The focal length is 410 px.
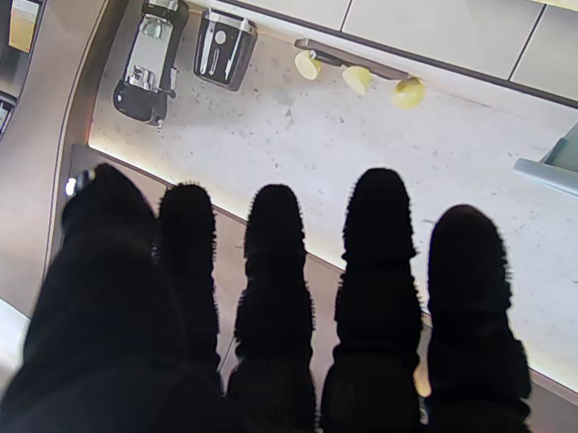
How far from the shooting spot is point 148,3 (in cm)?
72.0

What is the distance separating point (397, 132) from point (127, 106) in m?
0.48

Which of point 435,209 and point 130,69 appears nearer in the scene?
point 435,209

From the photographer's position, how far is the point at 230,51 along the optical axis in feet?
2.19

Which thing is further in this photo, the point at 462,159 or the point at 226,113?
the point at 226,113

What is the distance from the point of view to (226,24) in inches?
26.12

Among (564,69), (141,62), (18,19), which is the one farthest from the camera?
(18,19)

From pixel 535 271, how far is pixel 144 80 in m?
0.69

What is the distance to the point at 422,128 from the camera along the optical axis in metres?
0.57

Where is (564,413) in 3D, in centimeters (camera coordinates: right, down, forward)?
(37.1, 26.5, 53.1)

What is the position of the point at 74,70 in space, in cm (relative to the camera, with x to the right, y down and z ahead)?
(-41.5, -28.3, 80.5)

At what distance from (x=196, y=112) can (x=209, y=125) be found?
3.5 cm

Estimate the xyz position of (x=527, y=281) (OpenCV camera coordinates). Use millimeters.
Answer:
(320, 87, 536)

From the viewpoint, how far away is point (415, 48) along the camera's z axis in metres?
0.56

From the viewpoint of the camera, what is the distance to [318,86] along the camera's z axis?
0.62 meters

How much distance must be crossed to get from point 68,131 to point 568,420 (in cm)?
96.8

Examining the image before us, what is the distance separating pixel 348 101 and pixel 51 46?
2.141ft

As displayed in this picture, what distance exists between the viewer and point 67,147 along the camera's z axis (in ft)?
2.71

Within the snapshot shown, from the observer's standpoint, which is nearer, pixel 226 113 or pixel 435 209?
pixel 435 209

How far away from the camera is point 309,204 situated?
649mm

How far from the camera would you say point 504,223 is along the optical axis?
542 millimetres

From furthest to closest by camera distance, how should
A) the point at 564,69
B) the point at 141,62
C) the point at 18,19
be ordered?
the point at 18,19, the point at 141,62, the point at 564,69

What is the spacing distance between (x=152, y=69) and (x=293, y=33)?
0.26 metres
